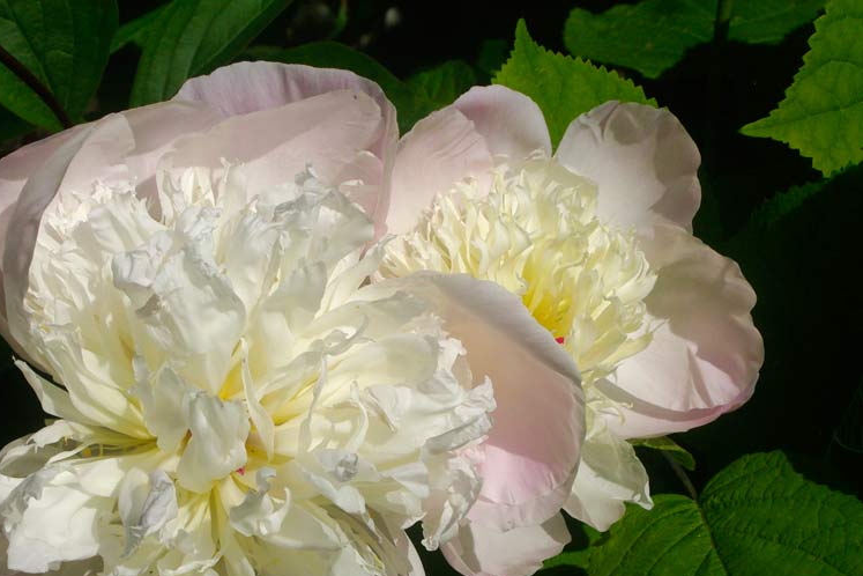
**Question:** What is the depth value of the pair of peony blooms? Report lengths in centimeters.
**Answer:** Approx. 39.7cm

**Question:** Report the point-to-point distance between the pink outer petal at (54, 174) and the pair of peony blooms at (307, 393). Report lengths in centimeters.
**Answer:** Approx. 8.5cm

**Question:** depth of the surface at (111, 333)
Report lengths in centimeters.
**Answer:** Approx. 39.5cm

